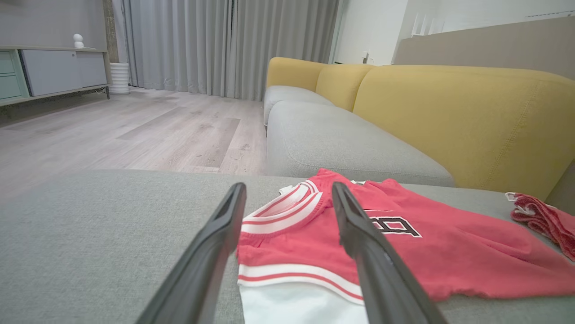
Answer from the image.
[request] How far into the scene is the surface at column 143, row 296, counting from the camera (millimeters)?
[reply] Its depth is about 176 millimeters.
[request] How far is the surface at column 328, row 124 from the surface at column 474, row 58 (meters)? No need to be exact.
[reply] They're about 0.83 meters apart.
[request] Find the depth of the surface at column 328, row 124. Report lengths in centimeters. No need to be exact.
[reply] It's 91 centimeters away.
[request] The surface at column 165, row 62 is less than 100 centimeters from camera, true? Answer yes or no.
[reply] No
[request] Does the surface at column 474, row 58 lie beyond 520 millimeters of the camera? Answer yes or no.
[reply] Yes
